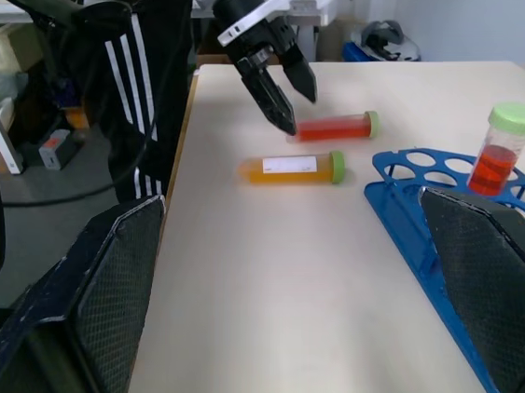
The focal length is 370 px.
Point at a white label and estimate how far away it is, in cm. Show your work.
Position in the image: (299, 164)
Endpoints: (263, 166), (316, 164)
Apparent size = sqrt((316 - 263)**2 + (166 - 164)**2) = 53 px
Actual size ~ 5.6 cm
Depth = focal length * actual size / apparent size = 370 * 5.6 / 53 = 39.1 cm
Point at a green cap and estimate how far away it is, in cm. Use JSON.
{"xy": [519, 119], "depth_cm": 27.3}
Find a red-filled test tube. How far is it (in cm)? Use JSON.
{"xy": [364, 125], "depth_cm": 46.0}
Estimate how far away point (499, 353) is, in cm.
6.9
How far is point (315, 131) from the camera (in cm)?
45.3
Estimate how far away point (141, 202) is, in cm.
8.8
